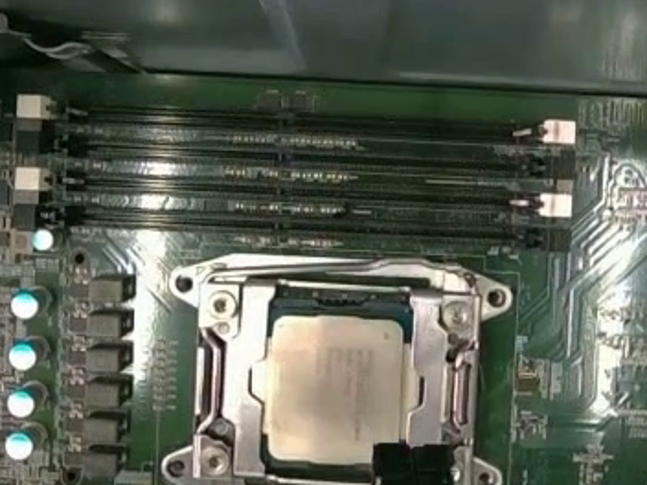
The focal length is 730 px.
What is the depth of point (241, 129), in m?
0.218
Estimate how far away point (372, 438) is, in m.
0.212
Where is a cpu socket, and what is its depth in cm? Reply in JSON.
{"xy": [329, 359], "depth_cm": 21.2}
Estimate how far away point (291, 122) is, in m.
0.218
